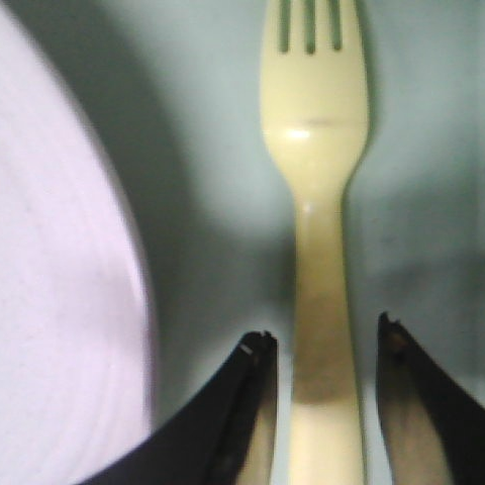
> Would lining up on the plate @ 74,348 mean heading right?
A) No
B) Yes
A)
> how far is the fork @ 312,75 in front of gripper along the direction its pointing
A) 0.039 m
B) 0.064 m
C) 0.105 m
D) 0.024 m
D)
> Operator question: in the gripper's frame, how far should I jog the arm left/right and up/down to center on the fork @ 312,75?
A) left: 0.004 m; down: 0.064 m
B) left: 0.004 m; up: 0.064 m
B)
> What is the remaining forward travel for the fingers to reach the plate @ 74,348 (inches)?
0.9 in
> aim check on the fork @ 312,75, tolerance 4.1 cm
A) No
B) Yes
A)
